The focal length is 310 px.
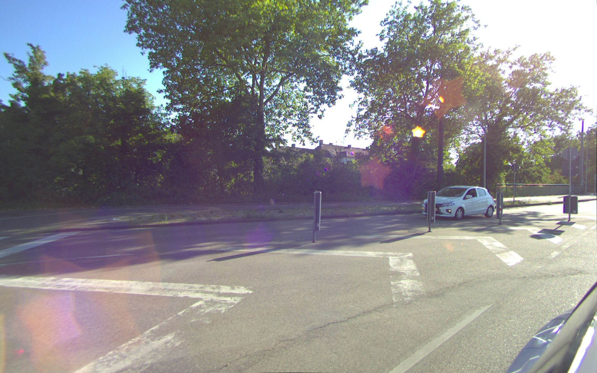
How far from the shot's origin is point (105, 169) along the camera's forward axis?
16.3 meters

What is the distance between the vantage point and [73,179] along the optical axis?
1640cm

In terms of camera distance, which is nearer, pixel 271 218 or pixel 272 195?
pixel 271 218

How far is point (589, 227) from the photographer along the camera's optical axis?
10753 millimetres

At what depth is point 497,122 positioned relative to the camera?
29667 mm

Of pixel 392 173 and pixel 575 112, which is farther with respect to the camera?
pixel 575 112

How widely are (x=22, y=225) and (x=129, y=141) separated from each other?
1050cm

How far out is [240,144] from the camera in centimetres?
2008

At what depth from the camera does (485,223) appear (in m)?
11.8

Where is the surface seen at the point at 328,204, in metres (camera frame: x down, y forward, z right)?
(1.20, 18.15, 1.99)

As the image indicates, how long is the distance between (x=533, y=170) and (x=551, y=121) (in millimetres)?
24843

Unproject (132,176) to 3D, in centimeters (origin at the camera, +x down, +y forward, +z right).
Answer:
(-34, 1711, -898)

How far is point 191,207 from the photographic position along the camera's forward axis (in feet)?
50.4

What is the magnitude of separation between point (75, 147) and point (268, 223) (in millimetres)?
11353

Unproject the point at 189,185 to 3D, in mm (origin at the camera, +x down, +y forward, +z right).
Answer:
(115, 18455, -6269)

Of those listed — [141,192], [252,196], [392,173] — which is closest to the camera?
[141,192]

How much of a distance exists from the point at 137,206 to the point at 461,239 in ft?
46.3

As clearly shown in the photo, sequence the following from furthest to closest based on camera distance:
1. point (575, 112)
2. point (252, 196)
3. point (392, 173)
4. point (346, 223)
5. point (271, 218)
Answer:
point (575, 112)
point (392, 173)
point (252, 196)
point (271, 218)
point (346, 223)

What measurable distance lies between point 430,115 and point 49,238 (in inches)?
1161

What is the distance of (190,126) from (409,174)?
16449 mm

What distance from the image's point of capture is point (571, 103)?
24729 mm

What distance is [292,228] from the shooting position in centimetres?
1011

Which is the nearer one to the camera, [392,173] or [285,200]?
[285,200]
